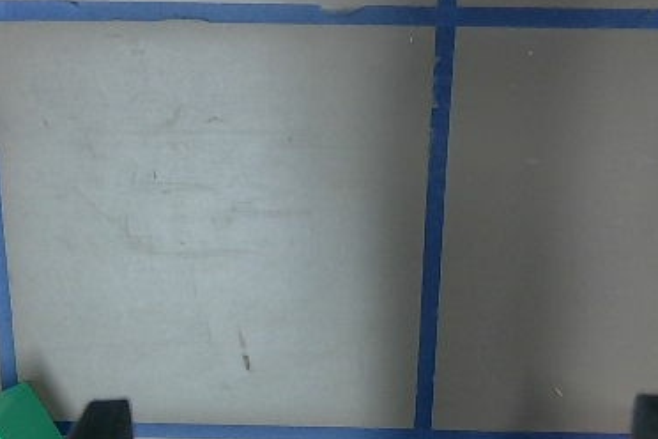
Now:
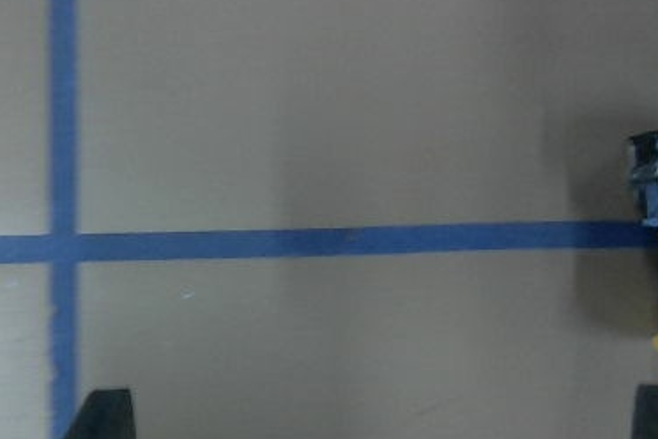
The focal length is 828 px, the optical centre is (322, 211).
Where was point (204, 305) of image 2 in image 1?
[541, 60]
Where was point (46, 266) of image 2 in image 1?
[435, 28]
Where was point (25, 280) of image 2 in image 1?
[420, 38]
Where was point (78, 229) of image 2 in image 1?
[459, 3]
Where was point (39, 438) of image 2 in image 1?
[421, 147]
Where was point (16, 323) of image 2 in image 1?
[412, 67]
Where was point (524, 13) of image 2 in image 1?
out of view
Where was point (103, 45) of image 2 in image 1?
out of view
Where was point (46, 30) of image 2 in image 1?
out of view
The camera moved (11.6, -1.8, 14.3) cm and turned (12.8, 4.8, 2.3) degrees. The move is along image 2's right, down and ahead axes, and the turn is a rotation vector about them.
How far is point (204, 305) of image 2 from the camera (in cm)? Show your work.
Match in image 1: (541, 60)
Lens distortion: small
Corrected for the turn = (541, 60) rotated by (-12.8, -4.8, -2.3) degrees = (463, 241)
Shift in x = 463 - 204 = 259 px
Pixels from centre = 463 - 322 = 141 px
Depth = (focal length · move right - pixels from centre · move ahead) / shift = (828 · 11.6 - 141 · 14.3) / 259 = (9604.8 - 2016.3) / 259 = 7588.5 / 259 = 29.3 cm
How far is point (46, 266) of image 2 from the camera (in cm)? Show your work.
Match in image 1: (435, 28)
Lens distortion: small
Corrected for the turn = (435, 28) rotated by (-12.8, -4.8, -2.3) degrees = (359, 214)
Shift in x = 359 - 46 = 313 px
Pixels from centre = 359 - 322 = 37 px
Depth = (focal length · move right - pixels from centre · move ahead) / shift = (828 · 11.6 - 37 · 14.3) / 313 = (9604.8 - 529.1) / 313 = 9075.7 / 313 = 29.0 cm
